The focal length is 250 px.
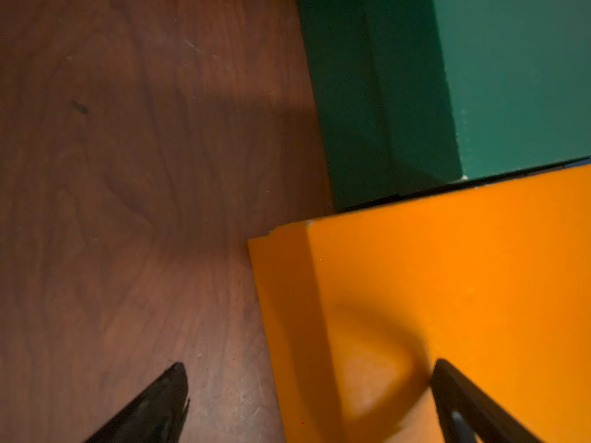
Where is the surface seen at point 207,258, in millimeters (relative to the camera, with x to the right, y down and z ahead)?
(-60, 25, 178)

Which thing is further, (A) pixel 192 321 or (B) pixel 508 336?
(A) pixel 192 321

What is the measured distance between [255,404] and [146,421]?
0.133 m

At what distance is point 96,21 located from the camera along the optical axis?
163 millimetres

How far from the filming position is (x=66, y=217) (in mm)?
153

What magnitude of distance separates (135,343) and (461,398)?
0.175 m

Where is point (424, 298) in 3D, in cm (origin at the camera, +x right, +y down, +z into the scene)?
(5.2, 2.9, 9.6)

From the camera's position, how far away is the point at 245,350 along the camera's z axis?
182 millimetres

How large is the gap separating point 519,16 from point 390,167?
0.097 metres

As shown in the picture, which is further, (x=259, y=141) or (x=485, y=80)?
(x=259, y=141)

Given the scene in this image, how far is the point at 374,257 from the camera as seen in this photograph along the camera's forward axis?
9.1 cm

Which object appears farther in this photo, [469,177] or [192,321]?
[192,321]

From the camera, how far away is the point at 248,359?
18.3cm

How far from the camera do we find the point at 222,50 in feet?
0.621

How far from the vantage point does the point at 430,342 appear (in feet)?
0.311

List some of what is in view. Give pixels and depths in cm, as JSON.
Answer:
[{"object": "orange box", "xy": [499, 268], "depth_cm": 10.8}]

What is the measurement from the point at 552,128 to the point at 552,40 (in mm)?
49

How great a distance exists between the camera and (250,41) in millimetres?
197
